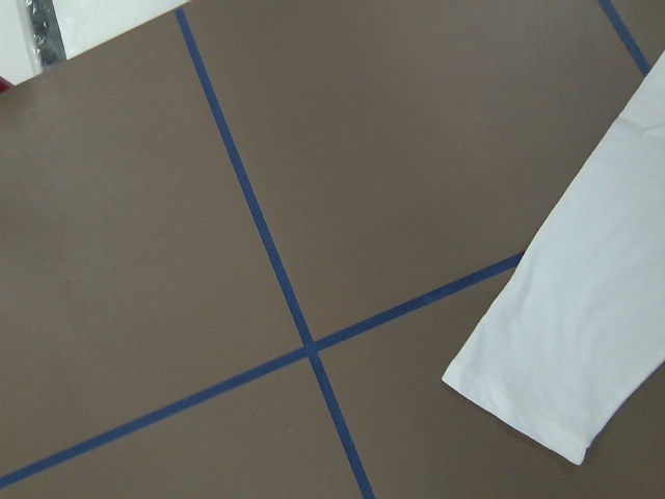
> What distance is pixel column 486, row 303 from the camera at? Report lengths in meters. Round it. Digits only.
0.44
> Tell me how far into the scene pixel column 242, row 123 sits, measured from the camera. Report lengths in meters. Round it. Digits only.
0.50
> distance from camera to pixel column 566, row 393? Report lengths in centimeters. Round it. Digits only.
42
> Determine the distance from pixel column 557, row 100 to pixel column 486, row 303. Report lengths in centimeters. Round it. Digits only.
21
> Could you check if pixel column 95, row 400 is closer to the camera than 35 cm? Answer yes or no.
No
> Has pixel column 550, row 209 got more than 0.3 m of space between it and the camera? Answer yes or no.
Yes
